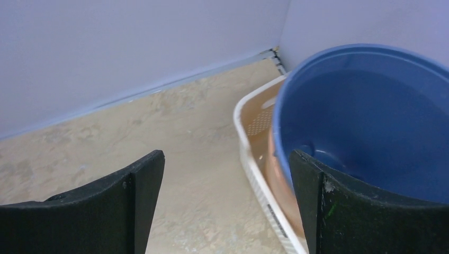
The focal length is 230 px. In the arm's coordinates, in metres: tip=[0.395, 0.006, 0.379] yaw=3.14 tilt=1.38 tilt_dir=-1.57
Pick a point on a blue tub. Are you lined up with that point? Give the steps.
Blue tub: at (370, 121)
Where the gripper would land, going straight down: (232, 220)
Gap right in the image: about 0.233 m
Gap up in the image: about 0.132 m
Image right, in the arm's axes = (cos(yaw), sin(yaw)) = (cos(3.14), sin(3.14)) = (-1.000, 0.002)
Image up, in the arm's axes = (-sin(yaw), cos(yaw)) = (-0.002, -1.000)
Move = gap right * image right + gap up * image up = 0.233 * (-1.000, 0.002) + 0.132 * (-0.002, -1.000) = (-0.233, -0.132) m
Goal = tip + move = (0.395, 0.006) + (-0.233, -0.132) = (0.162, -0.126) m
Length of the move = sqrt((-0.233)^2 + (-0.132)^2) = 0.268 m
Lined up (within 0.02 m)? 0.268 >= 0.02, so no
